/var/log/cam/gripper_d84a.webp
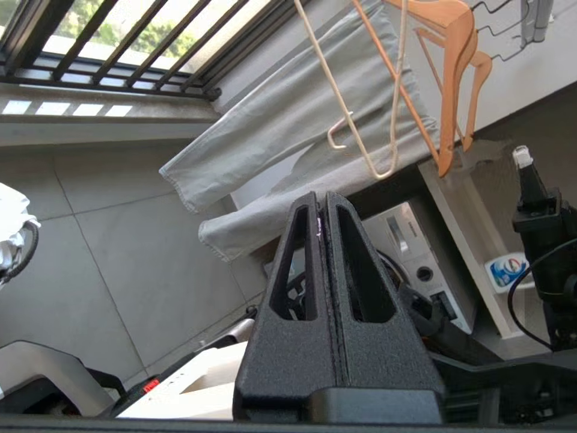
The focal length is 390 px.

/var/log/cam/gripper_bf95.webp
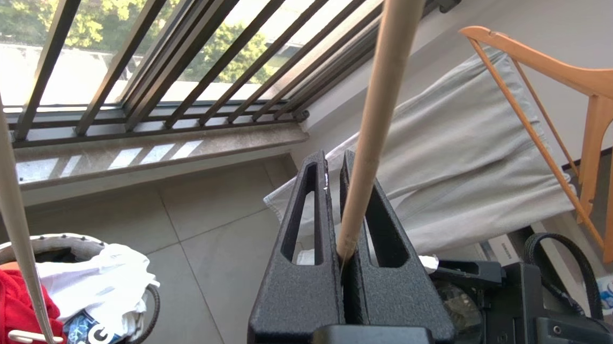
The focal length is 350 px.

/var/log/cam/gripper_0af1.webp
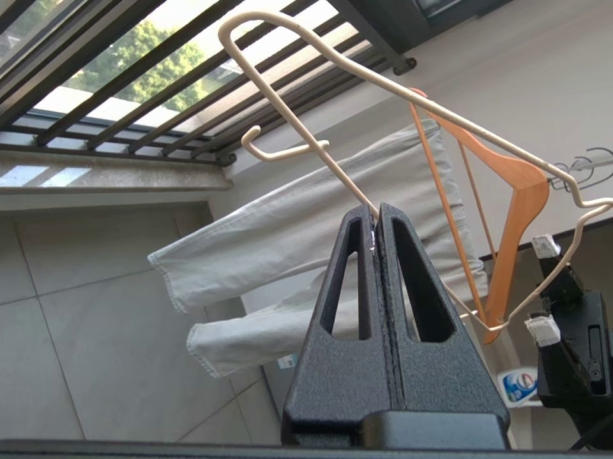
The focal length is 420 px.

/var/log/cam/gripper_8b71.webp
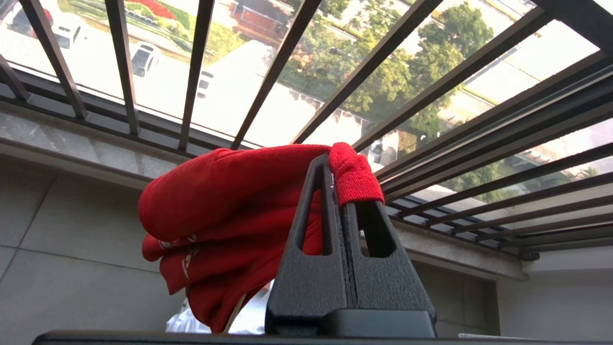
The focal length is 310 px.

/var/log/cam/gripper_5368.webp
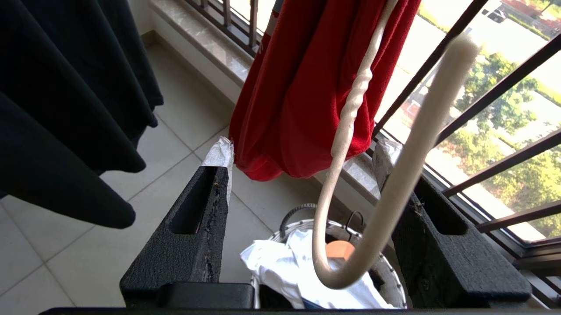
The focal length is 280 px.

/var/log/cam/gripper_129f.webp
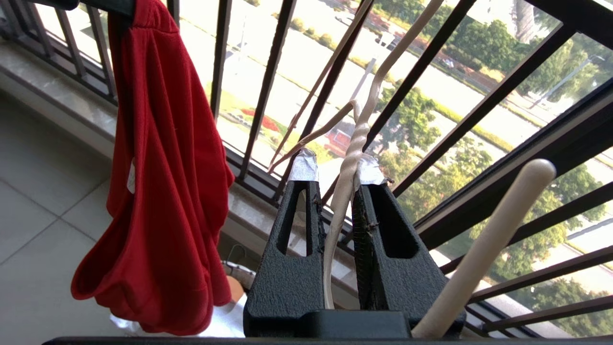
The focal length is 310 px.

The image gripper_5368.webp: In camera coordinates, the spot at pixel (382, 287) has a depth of 2.1 feet.
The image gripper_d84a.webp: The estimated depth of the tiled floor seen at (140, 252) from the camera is 5.3 feet.
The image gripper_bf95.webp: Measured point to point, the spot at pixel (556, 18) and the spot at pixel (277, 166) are 4.5 feet apart.
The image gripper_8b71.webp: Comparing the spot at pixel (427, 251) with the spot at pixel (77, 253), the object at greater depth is the spot at pixel (427, 251).
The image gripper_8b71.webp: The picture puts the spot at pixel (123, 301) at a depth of 3.4 feet.
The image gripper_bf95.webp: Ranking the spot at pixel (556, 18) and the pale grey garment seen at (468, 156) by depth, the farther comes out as the spot at pixel (556, 18).
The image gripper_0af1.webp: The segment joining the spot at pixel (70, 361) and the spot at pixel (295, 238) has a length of 2.8 feet.
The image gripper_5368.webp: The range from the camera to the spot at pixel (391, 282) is 2.0 feet.
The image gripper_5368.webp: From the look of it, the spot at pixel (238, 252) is 3.4 feet from the camera.
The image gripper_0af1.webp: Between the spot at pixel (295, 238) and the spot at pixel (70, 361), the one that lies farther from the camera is the spot at pixel (70, 361).
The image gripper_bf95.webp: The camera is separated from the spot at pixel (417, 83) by 4.6 feet.
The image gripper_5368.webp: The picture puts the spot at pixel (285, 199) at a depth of 3.7 feet.
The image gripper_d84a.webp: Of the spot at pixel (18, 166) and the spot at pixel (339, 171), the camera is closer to the spot at pixel (339, 171).
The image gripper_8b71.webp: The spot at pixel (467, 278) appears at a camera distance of 5.5 feet.
